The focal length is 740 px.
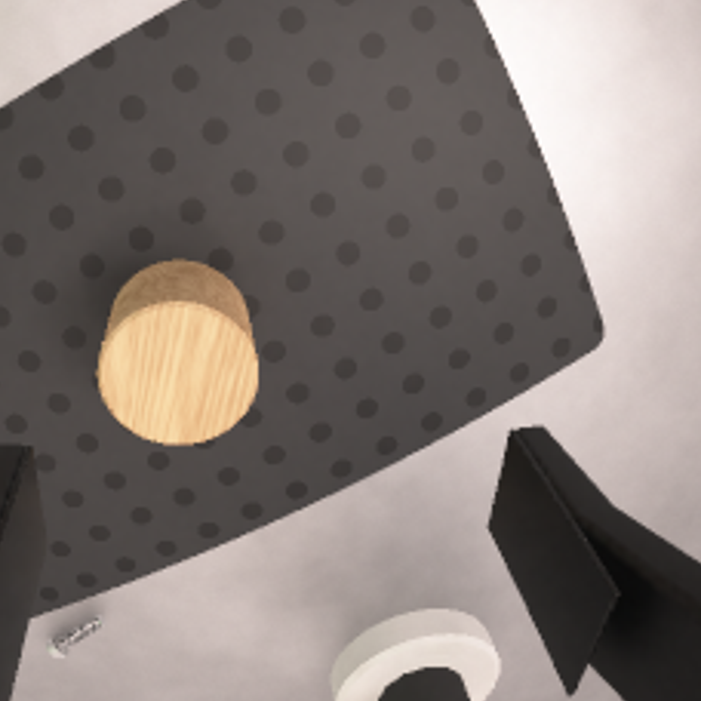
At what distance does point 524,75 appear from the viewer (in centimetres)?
27.0

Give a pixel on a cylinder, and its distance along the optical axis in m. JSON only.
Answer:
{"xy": [179, 355], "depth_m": 0.235}

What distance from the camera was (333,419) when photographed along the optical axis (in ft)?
1.023

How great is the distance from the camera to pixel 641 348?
0.335m

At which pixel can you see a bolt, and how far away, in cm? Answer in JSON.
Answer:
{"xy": [72, 637], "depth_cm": 33.3}

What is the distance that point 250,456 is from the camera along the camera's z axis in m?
0.311

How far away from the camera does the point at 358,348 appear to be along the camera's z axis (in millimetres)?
300

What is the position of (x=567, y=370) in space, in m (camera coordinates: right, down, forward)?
(0.099, 0.011, 0.330)

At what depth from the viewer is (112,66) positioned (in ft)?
0.769

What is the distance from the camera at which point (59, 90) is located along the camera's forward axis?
23.4cm

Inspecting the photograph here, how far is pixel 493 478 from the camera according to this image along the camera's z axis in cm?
34.6
